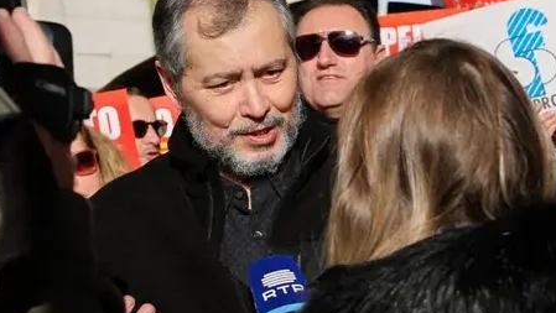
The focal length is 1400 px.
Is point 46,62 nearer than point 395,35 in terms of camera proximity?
Yes

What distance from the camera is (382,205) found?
2139mm

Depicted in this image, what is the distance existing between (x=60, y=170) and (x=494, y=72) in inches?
29.9

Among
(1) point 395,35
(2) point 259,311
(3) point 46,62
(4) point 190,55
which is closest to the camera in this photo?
(3) point 46,62

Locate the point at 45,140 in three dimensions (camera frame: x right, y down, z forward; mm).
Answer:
(-292, -20, 1761)

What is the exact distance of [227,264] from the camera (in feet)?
10.2

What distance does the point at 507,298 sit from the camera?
1940 millimetres

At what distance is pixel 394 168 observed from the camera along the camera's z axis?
213cm

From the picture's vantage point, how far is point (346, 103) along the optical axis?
7.54 feet

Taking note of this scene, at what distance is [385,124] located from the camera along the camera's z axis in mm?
2150

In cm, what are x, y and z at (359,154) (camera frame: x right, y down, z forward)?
(13, 0, 219)

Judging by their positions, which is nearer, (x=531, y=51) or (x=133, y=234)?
(x=133, y=234)

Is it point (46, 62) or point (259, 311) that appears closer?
point (46, 62)

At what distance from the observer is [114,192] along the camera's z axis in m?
3.29

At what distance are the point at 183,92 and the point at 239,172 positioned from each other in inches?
11.7

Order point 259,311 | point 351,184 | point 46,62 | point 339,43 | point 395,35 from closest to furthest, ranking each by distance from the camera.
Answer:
point 46,62 → point 351,184 → point 259,311 → point 339,43 → point 395,35

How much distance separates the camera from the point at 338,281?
2.06 metres

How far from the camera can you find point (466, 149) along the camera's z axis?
2.11m

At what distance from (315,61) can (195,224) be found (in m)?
1.44

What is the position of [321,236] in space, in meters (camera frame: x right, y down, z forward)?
(0.09, 0.17, 3.02)

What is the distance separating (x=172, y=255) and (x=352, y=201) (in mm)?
989

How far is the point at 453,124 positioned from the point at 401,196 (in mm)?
134

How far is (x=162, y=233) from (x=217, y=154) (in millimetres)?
238
